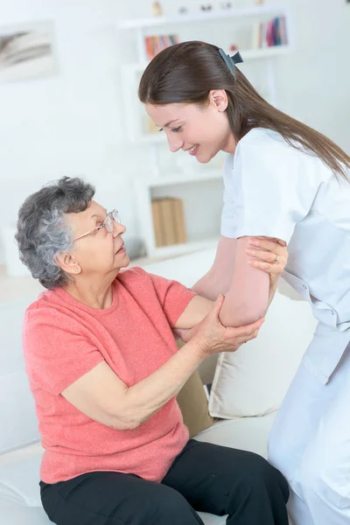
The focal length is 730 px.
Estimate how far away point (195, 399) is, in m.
2.258
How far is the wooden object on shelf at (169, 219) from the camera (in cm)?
494.5
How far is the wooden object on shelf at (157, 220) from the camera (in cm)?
493.4
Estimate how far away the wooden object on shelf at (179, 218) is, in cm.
496.9
